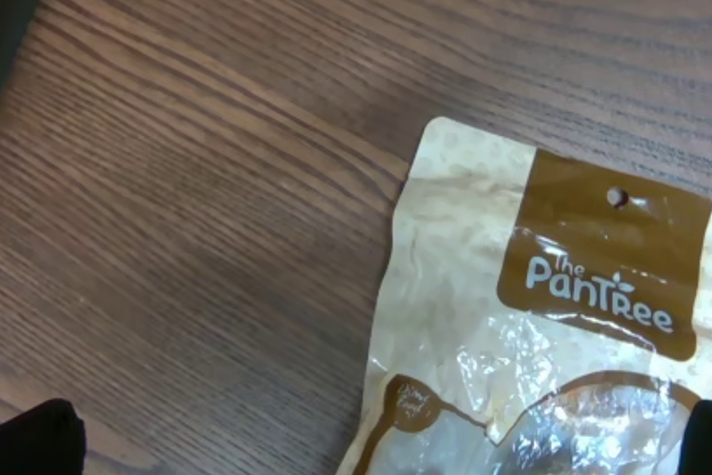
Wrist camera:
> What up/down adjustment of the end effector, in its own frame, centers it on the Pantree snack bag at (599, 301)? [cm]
down 4
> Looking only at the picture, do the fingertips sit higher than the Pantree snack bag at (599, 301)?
no
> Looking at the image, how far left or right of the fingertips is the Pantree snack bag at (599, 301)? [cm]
right 8
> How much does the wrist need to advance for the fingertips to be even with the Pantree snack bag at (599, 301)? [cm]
10
